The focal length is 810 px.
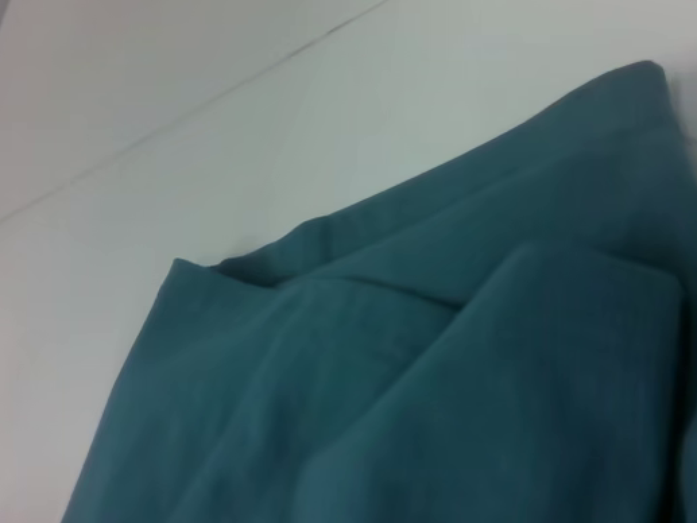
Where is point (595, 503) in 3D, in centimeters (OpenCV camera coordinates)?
(6.1, 6.0, 20.4)

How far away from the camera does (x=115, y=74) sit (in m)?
0.618

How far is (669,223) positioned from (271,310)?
168 mm

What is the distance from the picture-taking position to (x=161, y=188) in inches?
19.17

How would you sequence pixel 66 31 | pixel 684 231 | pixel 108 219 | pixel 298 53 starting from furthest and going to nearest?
pixel 66 31 > pixel 108 219 > pixel 298 53 > pixel 684 231

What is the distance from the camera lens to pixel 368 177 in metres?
0.348

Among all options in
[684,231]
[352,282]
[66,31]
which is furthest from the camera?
[66,31]

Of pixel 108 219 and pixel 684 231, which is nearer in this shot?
pixel 684 231

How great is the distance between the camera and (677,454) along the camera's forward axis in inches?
8.04

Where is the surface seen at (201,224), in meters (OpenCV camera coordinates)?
(-0.078, -0.020, 0.434)

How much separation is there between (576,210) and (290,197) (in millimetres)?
162

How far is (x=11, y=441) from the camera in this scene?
19.27 inches

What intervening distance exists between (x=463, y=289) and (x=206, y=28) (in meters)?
0.329

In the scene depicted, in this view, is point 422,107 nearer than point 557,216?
No

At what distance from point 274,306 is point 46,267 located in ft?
0.916

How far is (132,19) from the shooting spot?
0.639 meters

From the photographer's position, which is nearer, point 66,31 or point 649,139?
point 649,139

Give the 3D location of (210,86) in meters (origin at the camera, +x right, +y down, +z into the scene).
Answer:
(-0.083, -0.105, 0.495)

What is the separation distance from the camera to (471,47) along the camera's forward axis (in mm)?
336

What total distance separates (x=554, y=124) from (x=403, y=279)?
7.6 centimetres

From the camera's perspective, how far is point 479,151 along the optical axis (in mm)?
306

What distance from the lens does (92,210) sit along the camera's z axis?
0.545 m

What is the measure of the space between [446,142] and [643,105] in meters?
0.084
